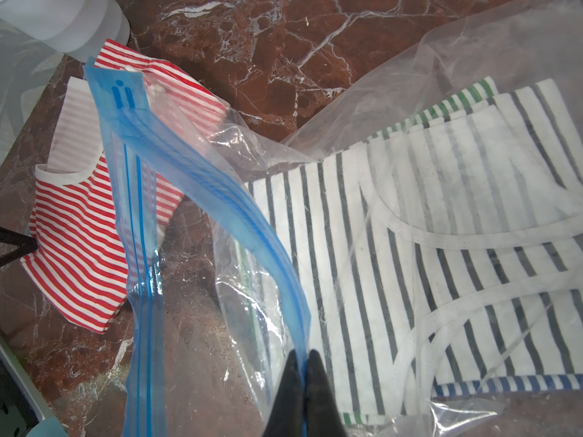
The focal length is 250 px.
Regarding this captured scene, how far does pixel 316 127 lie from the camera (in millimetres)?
268

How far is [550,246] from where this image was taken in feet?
0.570

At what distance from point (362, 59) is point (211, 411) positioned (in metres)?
0.382

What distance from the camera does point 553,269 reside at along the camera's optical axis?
0.561ft

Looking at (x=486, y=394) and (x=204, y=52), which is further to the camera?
(x=204, y=52)

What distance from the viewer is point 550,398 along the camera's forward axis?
17.2 cm

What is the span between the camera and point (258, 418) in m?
0.238

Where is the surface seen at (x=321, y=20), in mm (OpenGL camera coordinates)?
(37, 219, -291)

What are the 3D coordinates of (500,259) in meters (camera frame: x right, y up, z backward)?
(0.162, -0.029, -0.182)

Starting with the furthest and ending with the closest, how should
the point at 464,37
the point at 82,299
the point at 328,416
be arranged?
the point at 82,299 → the point at 464,37 → the point at 328,416

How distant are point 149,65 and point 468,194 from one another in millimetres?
376

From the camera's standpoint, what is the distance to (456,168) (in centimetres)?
20.1

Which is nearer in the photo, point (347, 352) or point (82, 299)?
point (347, 352)

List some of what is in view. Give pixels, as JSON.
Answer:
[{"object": "crinkly clear vacuum bag", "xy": [202, 166]}]

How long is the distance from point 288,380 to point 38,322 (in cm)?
44.7

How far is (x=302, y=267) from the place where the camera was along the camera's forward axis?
0.754 feet

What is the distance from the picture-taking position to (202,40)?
1.133 feet

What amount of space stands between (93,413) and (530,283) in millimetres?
461
